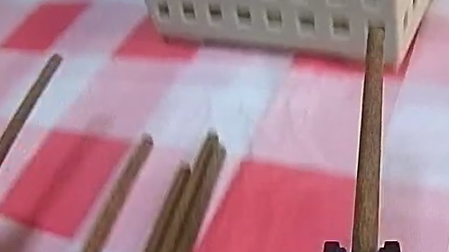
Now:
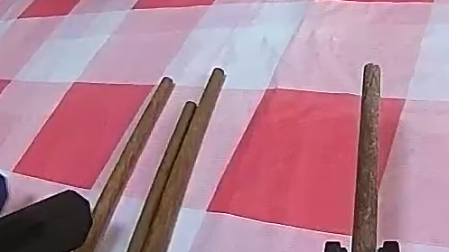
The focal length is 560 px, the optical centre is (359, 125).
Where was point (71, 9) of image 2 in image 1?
[49, 47]
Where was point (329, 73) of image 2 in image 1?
[301, 145]
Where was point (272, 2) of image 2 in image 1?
[249, 66]
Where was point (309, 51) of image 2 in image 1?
[283, 121]
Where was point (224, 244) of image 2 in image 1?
out of view
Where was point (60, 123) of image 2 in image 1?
[39, 167]
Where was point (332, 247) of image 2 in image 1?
on the gripper
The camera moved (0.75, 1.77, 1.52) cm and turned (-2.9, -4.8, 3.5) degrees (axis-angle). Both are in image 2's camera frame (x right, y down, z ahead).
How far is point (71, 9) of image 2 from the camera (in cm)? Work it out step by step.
Match in image 1: (49, 47)
Lens distortion: too large to triangulate
Depth: about 30.8 cm
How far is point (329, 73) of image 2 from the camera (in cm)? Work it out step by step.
Match in image 1: (301, 145)
Lens distortion: small
Corrected for the turn = (301, 145) rotated by (2.9, 4.8, -3.5) degrees = (349, 119)
Disparity in y = 119 - 73 = 46 px
Pixels from centre = 119 - 125 = -6 px
Depth = (focal length * move down - pixels from centre * move ahead) / disparity = (560 * 1.77 - (-6) * 1.52) / 46 = (991.2 - (-9.12)) / 46 = 1000.32 / 46 = 21.7 cm
